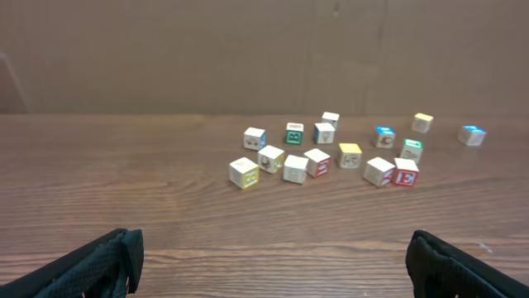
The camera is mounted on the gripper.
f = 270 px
Does the bee cube at pixel (377, 173) lie left or right of the jaws?

The answer is right.

Does the end effector need a leftward or rightward shift to align with the lettered cube at pixel (243, 166)?

Pretty sure it's left.

Report the distance the lettered cube at pixel (243, 166) lies ahead of the fingertips along the gripper's heading. A rough figure will do.

Roughly 26 cm.

Robot, how far forward along the gripper's pointing direction is the bee cube at pixel (377, 173) from your fingertips? A rough figure will do.

Around 27 cm to go.

